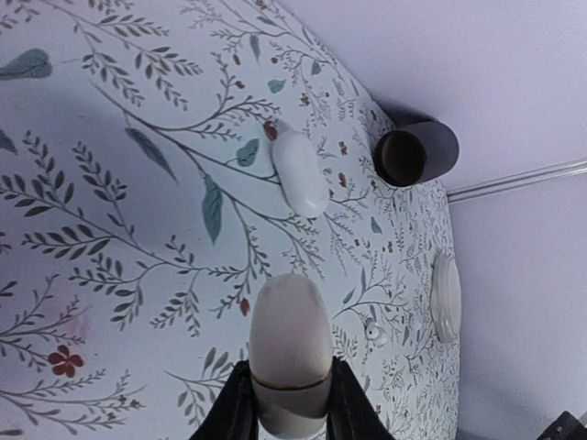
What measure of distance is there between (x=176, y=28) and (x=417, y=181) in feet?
1.014

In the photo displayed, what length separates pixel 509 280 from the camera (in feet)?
2.250

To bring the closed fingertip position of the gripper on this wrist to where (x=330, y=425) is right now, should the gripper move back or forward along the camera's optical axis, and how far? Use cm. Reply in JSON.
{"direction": "back", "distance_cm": 2.6}

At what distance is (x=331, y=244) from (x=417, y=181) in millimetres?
164

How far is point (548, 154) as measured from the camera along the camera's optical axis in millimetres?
583

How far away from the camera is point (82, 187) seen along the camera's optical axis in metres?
0.119

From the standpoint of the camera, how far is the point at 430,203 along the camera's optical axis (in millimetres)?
613

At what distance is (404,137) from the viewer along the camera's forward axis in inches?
14.13

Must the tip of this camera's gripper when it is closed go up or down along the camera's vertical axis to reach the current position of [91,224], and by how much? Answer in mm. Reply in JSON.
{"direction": "up", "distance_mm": 48}

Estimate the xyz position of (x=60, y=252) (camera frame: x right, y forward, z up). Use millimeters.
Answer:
(-97, 106, -15)

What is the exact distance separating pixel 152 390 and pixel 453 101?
0.544m

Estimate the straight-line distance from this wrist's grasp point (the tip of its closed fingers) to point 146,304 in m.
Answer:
0.080

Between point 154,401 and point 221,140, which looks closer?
point 154,401

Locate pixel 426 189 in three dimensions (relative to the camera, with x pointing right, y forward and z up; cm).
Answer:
(27.9, 60.4, 5.5)

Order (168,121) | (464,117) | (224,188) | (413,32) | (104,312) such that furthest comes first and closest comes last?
(464,117), (413,32), (224,188), (168,121), (104,312)

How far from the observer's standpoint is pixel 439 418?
487 millimetres

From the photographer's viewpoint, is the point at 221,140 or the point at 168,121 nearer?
the point at 168,121

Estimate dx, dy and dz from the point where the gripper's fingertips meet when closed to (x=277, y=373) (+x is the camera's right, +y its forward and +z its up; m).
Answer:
(-0.004, -0.024, 0.014)

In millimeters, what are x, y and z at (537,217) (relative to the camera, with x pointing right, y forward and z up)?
(667, 668, -5)

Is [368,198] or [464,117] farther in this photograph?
[464,117]

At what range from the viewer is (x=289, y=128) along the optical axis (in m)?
0.254

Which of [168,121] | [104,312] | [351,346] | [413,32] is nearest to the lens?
[104,312]

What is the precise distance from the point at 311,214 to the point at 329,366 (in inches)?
6.48

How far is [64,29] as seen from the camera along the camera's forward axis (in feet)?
0.373

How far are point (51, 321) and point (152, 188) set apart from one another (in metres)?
0.082

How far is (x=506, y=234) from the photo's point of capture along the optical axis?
0.718 m

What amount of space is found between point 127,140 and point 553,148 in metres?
0.837
